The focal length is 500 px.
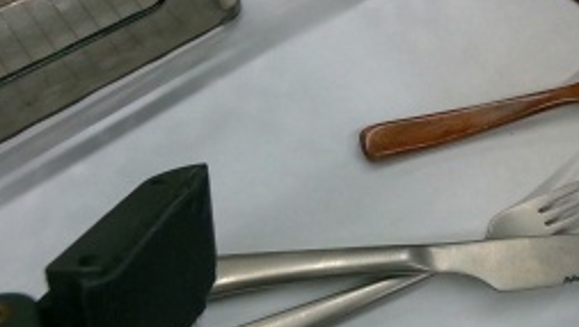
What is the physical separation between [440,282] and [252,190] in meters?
0.083

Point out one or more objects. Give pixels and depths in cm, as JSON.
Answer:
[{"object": "knife", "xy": [417, 261], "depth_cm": 18.0}]

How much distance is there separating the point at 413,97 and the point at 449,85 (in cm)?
1.9

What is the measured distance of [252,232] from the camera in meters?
0.198

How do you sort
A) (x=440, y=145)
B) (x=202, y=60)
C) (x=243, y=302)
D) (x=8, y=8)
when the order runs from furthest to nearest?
(x=202, y=60) > (x=440, y=145) > (x=243, y=302) > (x=8, y=8)

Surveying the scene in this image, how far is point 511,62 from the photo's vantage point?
22.5 centimetres

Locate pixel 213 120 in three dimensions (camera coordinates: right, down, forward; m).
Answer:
(-0.031, -0.019, 0.218)

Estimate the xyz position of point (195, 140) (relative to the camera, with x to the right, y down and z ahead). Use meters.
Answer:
(-0.038, -0.010, 0.214)

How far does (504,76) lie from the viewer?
223mm

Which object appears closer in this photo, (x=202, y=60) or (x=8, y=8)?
(x=8, y=8)

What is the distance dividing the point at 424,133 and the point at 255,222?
0.080m

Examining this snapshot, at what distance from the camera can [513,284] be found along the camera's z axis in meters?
0.172

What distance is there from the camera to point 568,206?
193mm

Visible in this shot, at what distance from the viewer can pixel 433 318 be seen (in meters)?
0.182

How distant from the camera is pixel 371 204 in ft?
0.658

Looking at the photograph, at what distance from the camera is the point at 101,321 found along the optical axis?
0.067 meters

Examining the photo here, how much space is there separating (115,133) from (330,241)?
100mm

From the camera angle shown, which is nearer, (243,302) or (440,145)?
(243,302)
